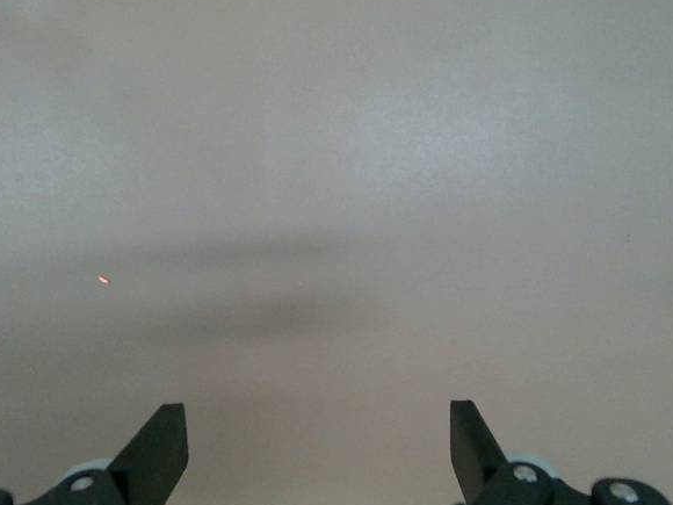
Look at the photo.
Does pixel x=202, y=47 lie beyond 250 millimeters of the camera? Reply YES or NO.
YES.

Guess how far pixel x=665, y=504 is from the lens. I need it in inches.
About 3.6 inches.

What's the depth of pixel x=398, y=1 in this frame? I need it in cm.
About 54.5 centimeters.

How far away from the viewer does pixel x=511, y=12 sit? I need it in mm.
About 540 millimeters.

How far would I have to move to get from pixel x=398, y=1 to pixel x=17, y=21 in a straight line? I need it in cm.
About 48.3 centimeters.

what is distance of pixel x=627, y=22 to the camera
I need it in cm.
About 53.4 centimeters.

